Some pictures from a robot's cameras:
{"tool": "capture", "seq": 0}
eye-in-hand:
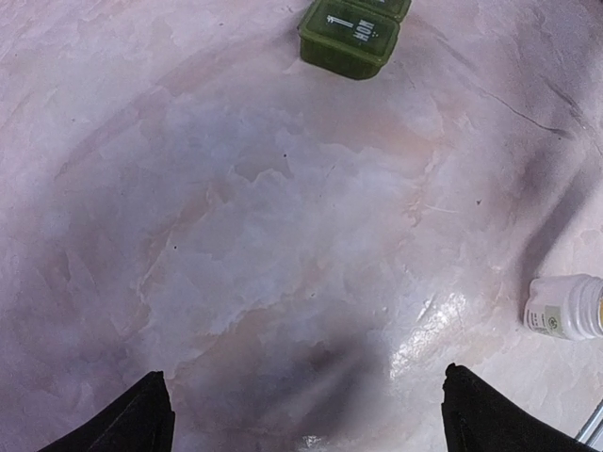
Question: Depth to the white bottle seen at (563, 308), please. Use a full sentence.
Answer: Along the camera's viewing axis, the white bottle seen at (563, 308) is 102 mm out.

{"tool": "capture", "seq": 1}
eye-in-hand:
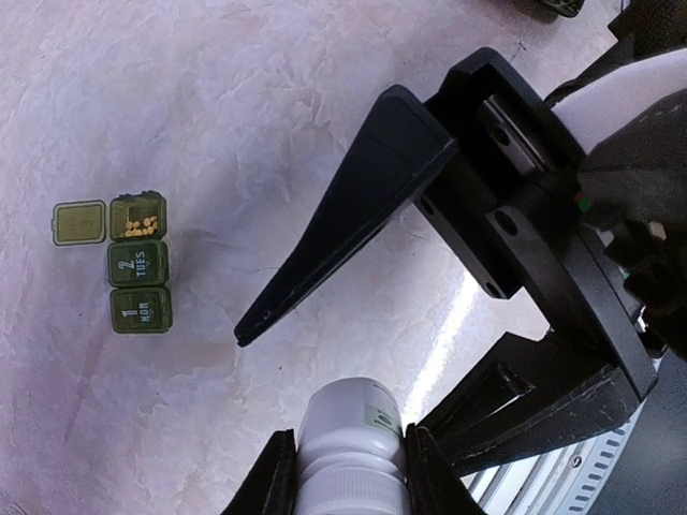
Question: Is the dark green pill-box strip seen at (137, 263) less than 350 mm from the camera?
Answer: yes

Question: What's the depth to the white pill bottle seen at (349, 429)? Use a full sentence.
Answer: The range from the camera to the white pill bottle seen at (349, 429) is 80 mm.

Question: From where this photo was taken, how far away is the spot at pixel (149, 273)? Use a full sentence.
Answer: In this image, the depth of the spot at pixel (149, 273) is roughly 210 mm.

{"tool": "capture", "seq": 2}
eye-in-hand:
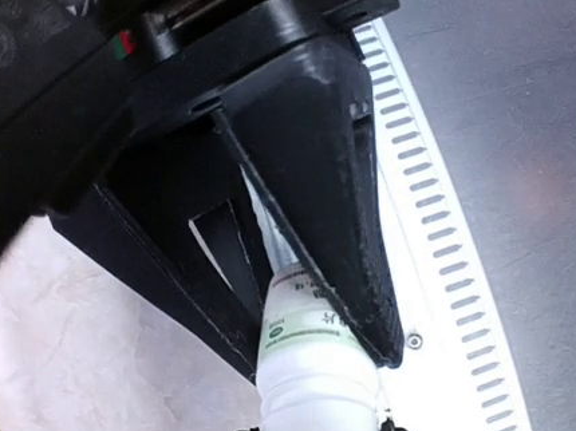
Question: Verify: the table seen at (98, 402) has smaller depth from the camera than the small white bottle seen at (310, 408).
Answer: no

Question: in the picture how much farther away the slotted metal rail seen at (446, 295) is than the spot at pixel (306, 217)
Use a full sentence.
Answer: Seen from the camera, the slotted metal rail seen at (446, 295) lies further off than the spot at pixel (306, 217) by about 187 mm.

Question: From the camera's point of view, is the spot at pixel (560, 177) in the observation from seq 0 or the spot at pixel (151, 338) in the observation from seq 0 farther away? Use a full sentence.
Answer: When the spot at pixel (151, 338) in the observation from seq 0 and the spot at pixel (560, 177) in the observation from seq 0 are compared by camera distance, the farther is the spot at pixel (560, 177) in the observation from seq 0.

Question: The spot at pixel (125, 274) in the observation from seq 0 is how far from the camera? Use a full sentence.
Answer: Looking through the camera, the spot at pixel (125, 274) in the observation from seq 0 is about 126 mm away.

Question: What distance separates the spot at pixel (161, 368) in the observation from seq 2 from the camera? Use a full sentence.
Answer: The depth of the spot at pixel (161, 368) in the observation from seq 2 is 297 mm.

